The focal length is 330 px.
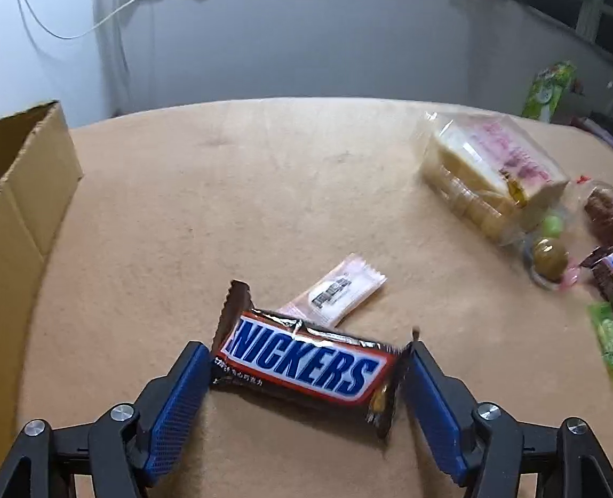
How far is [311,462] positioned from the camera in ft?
0.30

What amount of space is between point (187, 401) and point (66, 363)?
0.230 feet

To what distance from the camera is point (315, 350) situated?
9.7 centimetres

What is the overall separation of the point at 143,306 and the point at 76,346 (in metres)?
0.04

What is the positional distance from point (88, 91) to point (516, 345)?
2.260ft

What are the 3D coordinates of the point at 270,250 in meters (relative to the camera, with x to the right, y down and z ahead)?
(-0.017, 0.001, 0.158)

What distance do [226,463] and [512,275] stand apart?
0.17m

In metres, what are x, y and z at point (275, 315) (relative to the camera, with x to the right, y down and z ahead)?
(-0.011, 0.022, 0.108)

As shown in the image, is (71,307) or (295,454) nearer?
(295,454)

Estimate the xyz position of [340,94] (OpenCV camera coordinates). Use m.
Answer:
(0.077, -0.354, 0.690)

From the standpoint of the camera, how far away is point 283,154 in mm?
219

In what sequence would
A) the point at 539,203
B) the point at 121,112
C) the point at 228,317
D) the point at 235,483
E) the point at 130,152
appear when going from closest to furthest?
1. the point at 235,483
2. the point at 228,317
3. the point at 539,203
4. the point at 130,152
5. the point at 121,112

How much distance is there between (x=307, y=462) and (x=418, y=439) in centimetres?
4.0

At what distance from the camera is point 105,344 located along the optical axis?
11.7cm

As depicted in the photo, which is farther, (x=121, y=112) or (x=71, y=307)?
(x=121, y=112)

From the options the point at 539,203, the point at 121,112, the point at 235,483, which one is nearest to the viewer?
the point at 235,483

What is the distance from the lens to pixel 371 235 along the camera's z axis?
169 mm

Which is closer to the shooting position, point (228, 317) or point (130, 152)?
point (228, 317)

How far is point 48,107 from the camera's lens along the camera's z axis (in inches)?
6.20

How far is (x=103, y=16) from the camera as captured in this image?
0.43 meters

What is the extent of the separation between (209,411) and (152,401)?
0.03 meters

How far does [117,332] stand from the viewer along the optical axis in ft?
0.40

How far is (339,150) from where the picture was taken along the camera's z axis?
226mm
